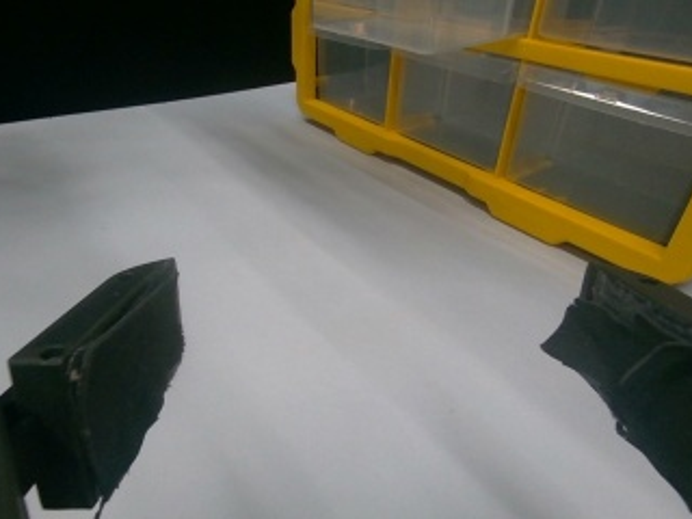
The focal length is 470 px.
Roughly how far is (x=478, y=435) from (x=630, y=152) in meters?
0.189

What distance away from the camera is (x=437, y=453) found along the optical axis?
0.187m

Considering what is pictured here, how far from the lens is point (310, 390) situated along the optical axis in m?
0.209

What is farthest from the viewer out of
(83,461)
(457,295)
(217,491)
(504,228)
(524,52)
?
(504,228)

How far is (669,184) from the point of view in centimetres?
26.4

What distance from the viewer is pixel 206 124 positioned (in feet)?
1.636

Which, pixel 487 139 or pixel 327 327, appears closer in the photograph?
pixel 327 327

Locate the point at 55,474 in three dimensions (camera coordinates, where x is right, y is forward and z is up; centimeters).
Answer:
(-4.1, 6.5, -3.1)

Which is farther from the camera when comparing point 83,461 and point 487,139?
point 487,139

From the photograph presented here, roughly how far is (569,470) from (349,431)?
8.6 cm

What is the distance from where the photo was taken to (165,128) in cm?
48.5

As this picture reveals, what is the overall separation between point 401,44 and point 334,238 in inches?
4.95

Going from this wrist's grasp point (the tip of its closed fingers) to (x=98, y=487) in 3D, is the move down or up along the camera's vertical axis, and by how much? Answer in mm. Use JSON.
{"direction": "down", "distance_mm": 27}

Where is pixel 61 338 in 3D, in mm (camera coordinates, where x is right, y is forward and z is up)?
(-42, 67, -12)

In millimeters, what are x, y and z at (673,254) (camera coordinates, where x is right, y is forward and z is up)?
(180, 264, 3)

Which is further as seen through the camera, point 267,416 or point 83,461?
point 267,416

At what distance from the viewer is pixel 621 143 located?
27.6 centimetres

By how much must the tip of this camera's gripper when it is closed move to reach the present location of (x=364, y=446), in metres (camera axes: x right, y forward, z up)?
(0.003, 0.075, -0.068)

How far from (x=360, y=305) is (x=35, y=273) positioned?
0.193 meters

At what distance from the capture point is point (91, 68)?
554 mm

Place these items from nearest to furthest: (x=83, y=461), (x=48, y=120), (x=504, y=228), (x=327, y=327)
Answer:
(x=83, y=461) → (x=327, y=327) → (x=504, y=228) → (x=48, y=120)

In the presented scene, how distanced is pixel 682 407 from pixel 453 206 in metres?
0.306

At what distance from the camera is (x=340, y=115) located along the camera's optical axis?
1.522 ft

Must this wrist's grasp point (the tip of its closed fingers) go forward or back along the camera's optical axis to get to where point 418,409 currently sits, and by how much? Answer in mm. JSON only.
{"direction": "forward", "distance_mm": 91}

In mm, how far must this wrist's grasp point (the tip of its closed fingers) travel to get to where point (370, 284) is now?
165

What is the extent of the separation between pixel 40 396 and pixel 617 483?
197 mm

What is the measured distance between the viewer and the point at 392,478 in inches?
6.95
